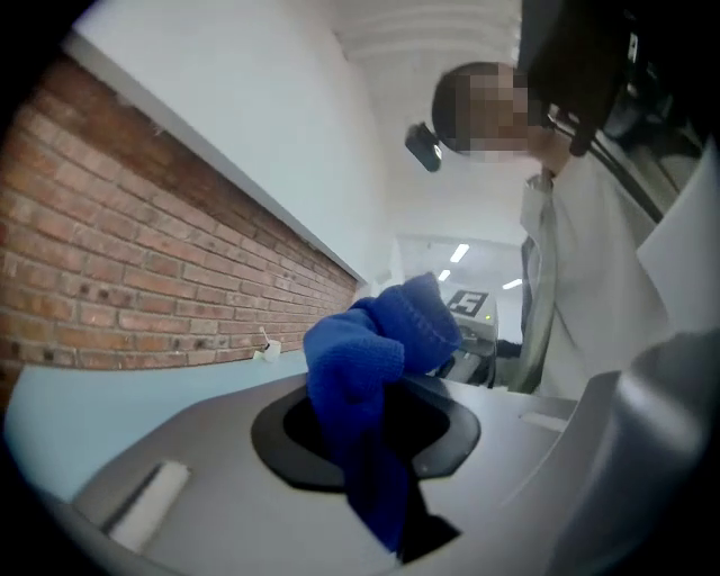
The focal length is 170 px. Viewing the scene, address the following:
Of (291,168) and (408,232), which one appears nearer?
(291,168)

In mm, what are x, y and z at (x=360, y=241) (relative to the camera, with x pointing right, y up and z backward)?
(18, 387, -1470)

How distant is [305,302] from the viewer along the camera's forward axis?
3.543 feet

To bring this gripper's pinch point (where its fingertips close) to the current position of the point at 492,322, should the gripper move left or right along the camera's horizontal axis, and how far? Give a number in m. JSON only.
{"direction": "right", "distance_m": 0.147}

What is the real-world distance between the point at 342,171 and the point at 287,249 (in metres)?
0.63

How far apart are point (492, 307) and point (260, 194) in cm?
73.5

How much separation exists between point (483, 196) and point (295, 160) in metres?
2.11

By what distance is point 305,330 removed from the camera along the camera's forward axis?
43.60 inches

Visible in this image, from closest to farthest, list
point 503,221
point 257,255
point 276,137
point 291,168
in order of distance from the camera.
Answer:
point 276,137 < point 291,168 < point 257,255 < point 503,221

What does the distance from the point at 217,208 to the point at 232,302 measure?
14.24 inches

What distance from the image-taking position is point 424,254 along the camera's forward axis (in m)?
3.11

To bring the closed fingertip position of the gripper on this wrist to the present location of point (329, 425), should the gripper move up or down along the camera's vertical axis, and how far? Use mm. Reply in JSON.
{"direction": "down", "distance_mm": 19}

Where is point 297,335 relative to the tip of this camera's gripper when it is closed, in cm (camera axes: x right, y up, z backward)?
(-39.8, -27.2, -92.1)

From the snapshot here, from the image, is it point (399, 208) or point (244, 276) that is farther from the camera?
point (399, 208)

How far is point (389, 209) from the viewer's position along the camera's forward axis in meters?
2.12

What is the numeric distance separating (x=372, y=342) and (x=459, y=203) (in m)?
2.31

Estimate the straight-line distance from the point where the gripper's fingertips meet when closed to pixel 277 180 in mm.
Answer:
707

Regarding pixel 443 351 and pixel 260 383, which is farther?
pixel 260 383

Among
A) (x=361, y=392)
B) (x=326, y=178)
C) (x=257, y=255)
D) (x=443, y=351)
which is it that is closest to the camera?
(x=361, y=392)

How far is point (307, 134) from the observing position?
2.047 ft

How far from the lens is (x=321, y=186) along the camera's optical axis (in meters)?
0.82

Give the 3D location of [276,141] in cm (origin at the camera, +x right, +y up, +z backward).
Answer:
(-30.9, 54.3, -48.9)

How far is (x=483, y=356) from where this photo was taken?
0.17 metres

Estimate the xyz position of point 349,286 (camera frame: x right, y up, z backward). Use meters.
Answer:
(-0.096, -0.012, -1.777)

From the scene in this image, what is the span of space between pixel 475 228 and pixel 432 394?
7.232 feet

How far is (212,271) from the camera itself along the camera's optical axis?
0.50m

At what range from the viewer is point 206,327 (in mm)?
487
